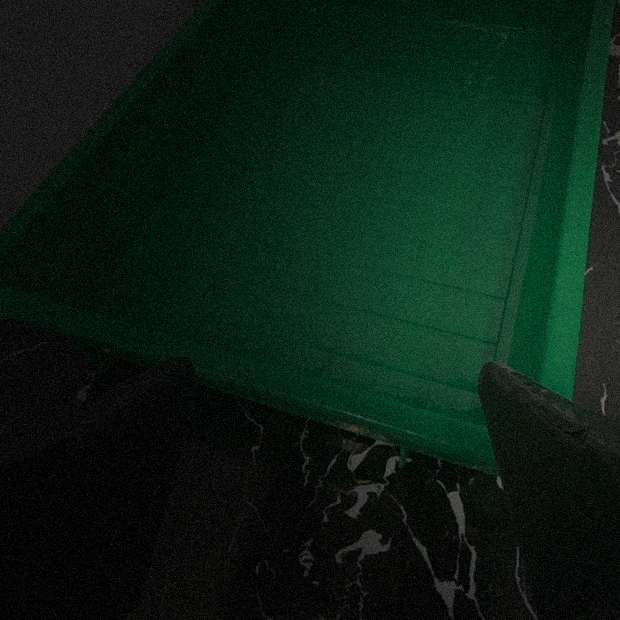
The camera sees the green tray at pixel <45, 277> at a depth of 24.1 cm.
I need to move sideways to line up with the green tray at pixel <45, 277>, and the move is 14.2 cm left.
